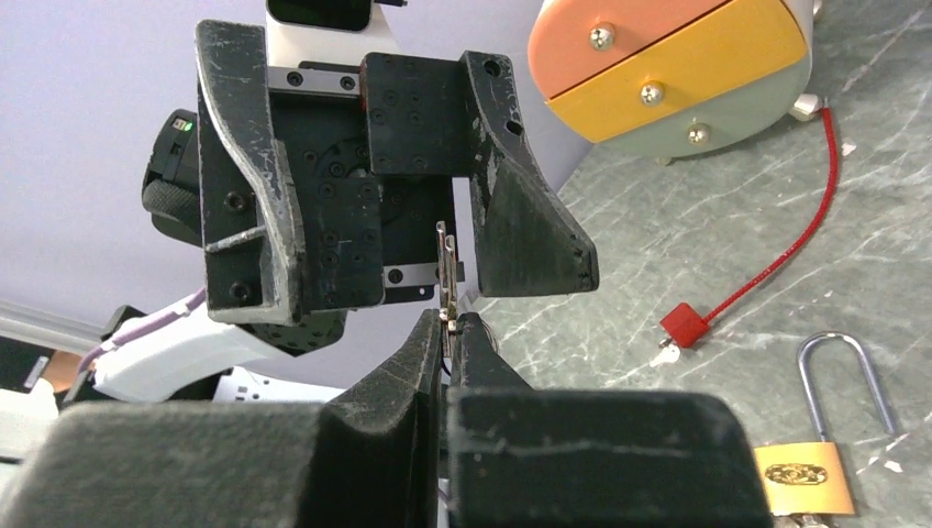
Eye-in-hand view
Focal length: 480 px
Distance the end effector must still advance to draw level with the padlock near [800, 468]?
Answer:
23 mm
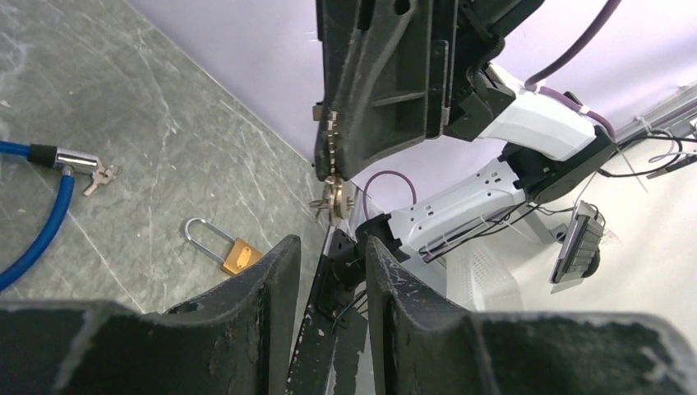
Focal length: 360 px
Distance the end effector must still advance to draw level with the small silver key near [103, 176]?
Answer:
210 mm
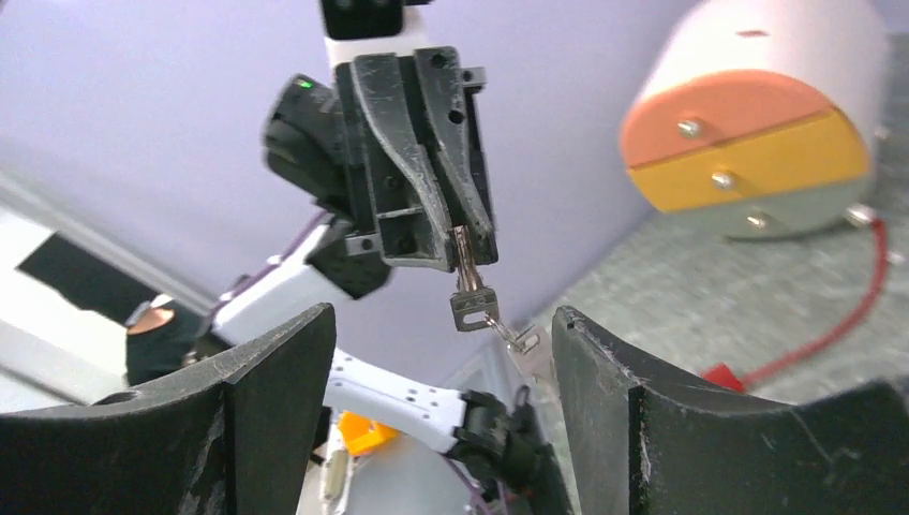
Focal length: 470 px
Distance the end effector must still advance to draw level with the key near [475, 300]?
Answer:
20 mm
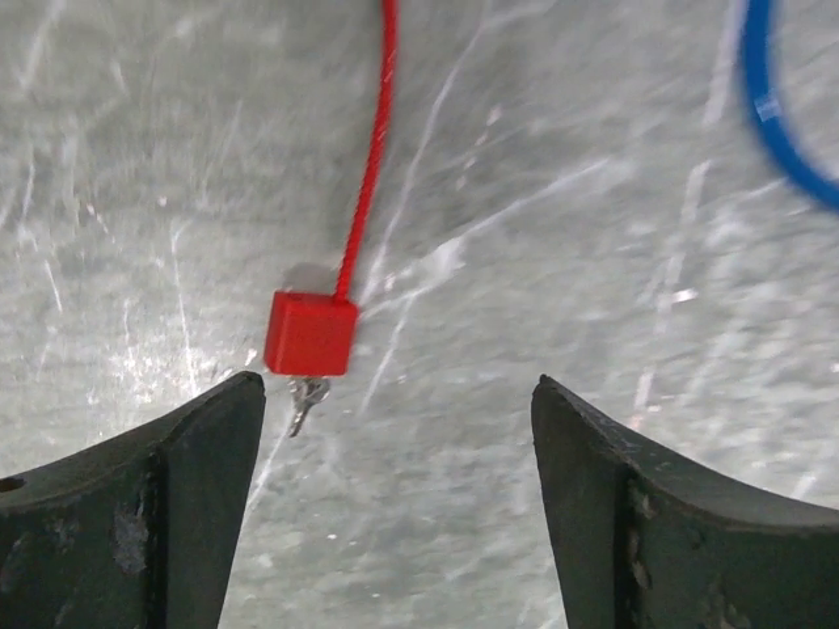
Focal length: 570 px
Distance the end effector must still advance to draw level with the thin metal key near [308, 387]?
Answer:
54 mm
